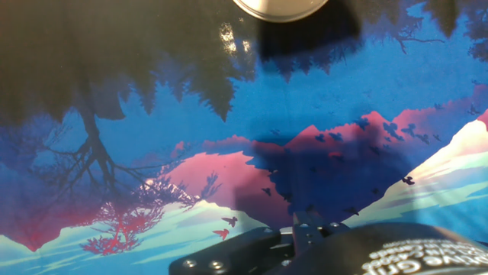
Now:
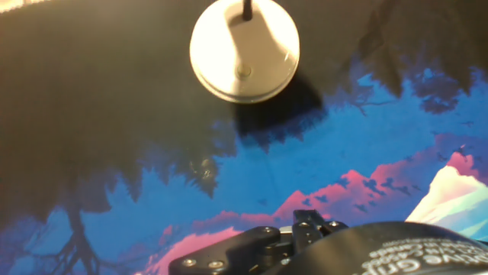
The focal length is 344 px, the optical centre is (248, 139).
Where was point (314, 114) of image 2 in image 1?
[348, 44]
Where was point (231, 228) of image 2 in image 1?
[241, 152]
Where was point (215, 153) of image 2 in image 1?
[232, 75]
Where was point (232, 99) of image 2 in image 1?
[259, 16]
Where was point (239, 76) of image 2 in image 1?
out of view
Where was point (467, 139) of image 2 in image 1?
out of view
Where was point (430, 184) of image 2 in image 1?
[453, 136]
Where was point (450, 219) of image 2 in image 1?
[461, 173]
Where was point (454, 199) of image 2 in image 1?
[472, 155]
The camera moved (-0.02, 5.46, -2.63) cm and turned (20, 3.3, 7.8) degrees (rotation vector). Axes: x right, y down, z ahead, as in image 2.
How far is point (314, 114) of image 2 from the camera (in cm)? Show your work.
Same point in image 1: (348, 44)
Lens distortion: small
Without the rotation = (348, 44) rotated by (-20, -3.3, -7.8) degrees = (318, 156)
Parallax in y = 156 - 114 = 42 px
Pixels from centre = 156 - 139 = 17 px
Depth = (focal length * move down - pixels from centre * move ahead) / parallax = (344 * 5.46 - 17 * (-2.63)) / 42 = (1878.24 - (-44.71)) / 42 = 1922.95 / 42 = 45.8 cm
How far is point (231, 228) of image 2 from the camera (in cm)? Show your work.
Same point in image 1: (241, 152)
Lens distortion: small
Without the rotation = (241, 152) rotated by (-20, -3.3, -7.8) degrees = (230, 281)
Parallax in y = 281 - 228 = 53 px
Pixels from centre = 281 - 139 = 142 px
Depth = (focal length * move down - pixels from centre * move ahead) / parallax = (344 * 5.46 - 142 * (-2.63)) / 53 = (1878.24 - (-373.46)) / 53 = 2251.7 / 53 = 42.5 cm
